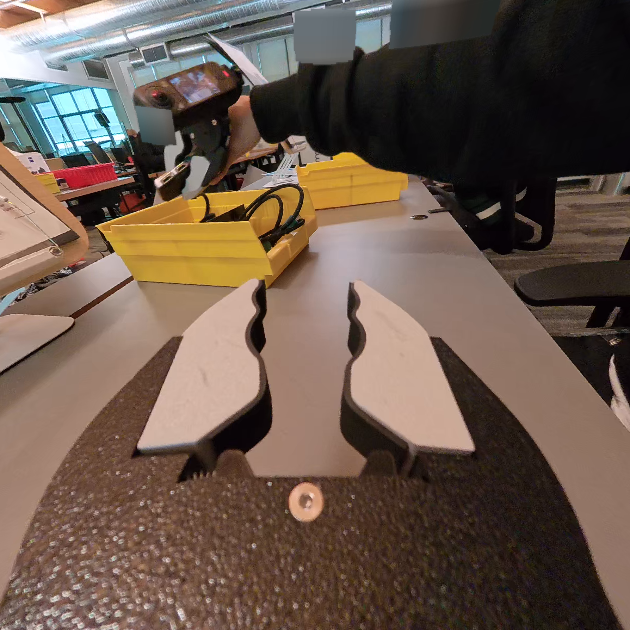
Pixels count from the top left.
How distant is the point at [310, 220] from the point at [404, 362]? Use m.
0.459
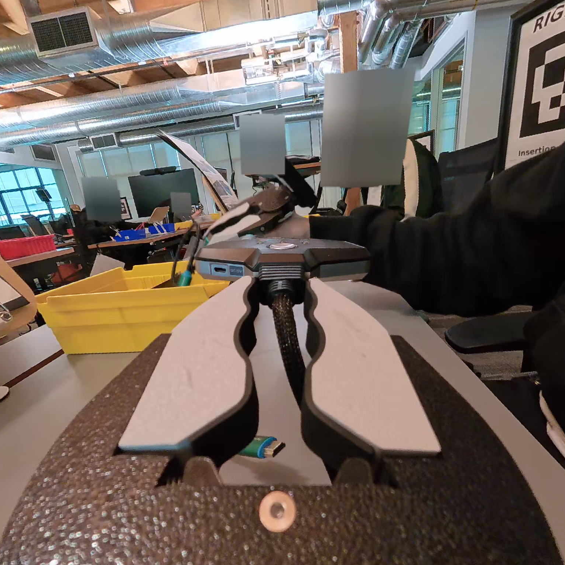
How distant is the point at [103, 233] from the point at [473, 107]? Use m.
4.414
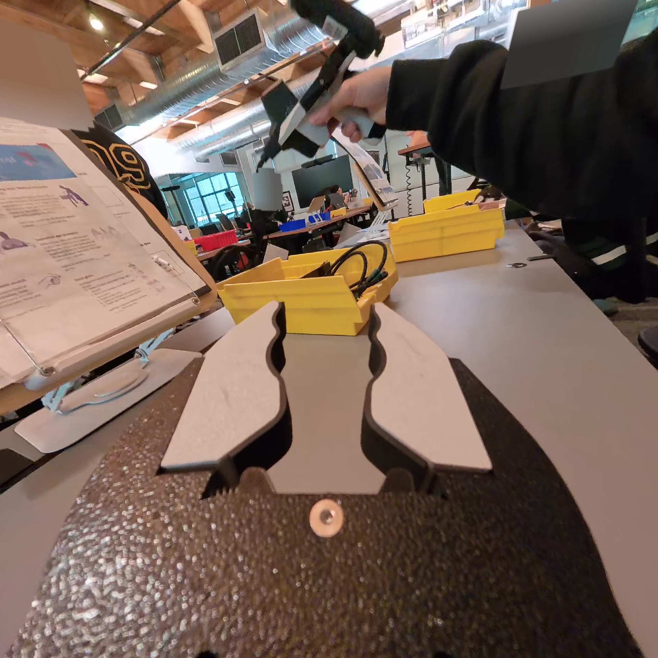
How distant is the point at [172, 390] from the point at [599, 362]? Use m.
0.367
